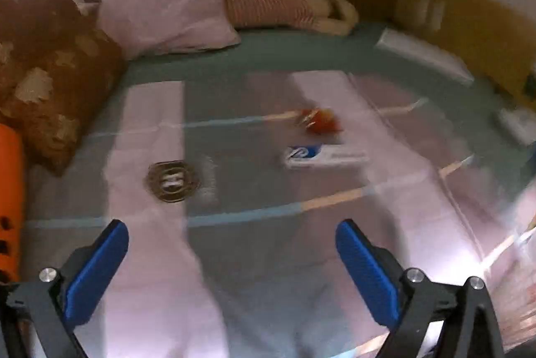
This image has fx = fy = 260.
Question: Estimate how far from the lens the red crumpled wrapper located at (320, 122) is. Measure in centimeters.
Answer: 42.0 cm

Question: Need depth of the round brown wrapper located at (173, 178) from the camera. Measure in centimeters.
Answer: 36.5 cm

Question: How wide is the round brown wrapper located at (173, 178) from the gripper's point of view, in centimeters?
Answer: 7.9 cm

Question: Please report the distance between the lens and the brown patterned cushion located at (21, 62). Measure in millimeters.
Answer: 319 mm

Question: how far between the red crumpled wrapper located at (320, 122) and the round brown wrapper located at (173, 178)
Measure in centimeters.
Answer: 26.1 cm

